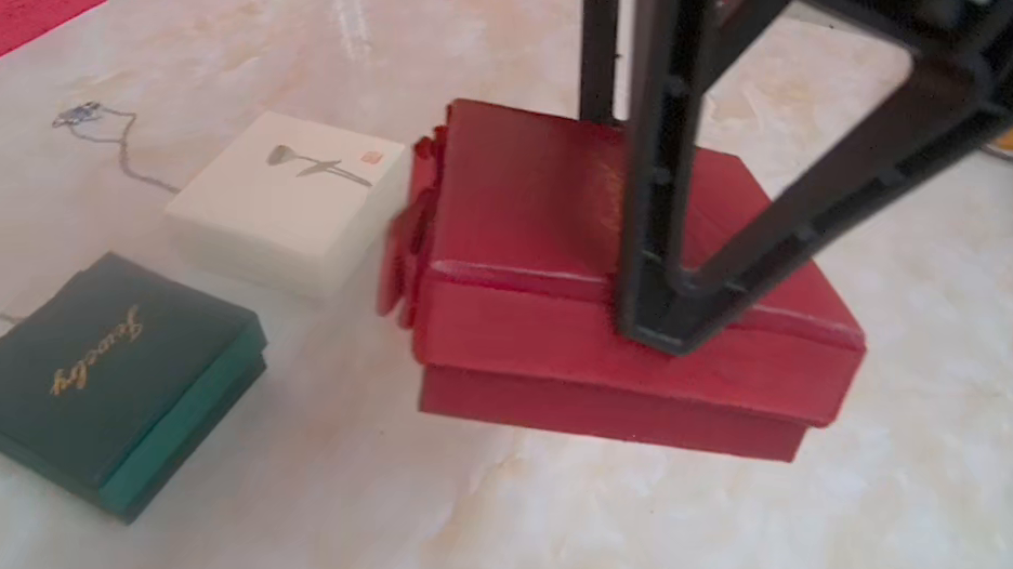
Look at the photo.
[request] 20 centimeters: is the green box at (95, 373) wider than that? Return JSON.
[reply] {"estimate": false}
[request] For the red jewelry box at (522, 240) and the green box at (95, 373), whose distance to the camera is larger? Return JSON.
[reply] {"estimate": "green box"}
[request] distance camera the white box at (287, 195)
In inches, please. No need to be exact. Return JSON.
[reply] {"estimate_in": 14}
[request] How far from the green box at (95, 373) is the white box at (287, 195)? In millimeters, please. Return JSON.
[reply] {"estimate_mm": 115}
